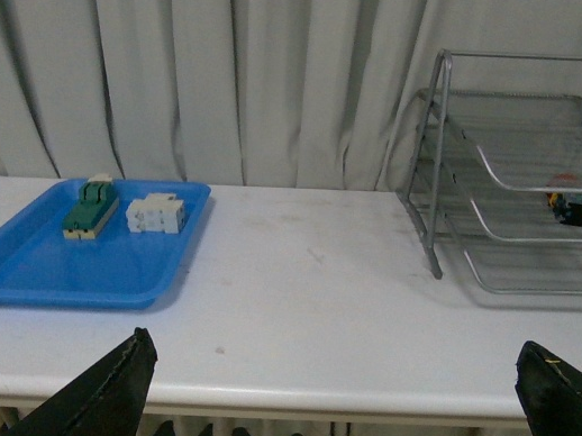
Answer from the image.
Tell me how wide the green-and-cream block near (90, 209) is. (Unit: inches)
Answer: 2 in
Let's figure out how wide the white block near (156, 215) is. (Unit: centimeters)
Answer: 8 cm
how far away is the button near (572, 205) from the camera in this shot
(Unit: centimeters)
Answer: 67 cm
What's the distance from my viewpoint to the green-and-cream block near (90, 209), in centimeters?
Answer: 65 cm
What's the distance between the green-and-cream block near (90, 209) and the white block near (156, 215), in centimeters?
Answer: 10 cm
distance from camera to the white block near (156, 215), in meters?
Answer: 0.64 m
